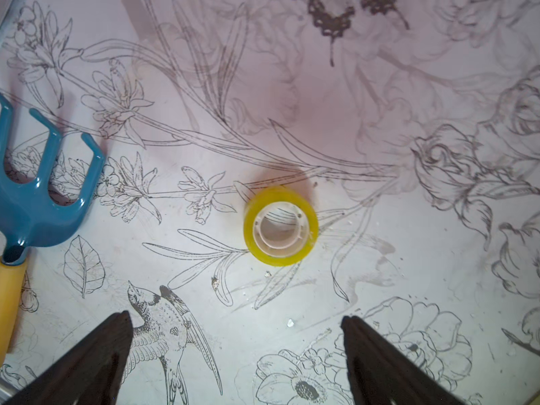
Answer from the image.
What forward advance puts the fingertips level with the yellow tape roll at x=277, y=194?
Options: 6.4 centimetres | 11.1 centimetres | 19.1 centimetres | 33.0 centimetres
6.4 centimetres
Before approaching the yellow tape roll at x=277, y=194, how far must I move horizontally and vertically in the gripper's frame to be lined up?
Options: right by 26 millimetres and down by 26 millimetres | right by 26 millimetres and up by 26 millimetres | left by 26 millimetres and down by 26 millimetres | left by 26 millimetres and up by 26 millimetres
right by 26 millimetres and up by 26 millimetres
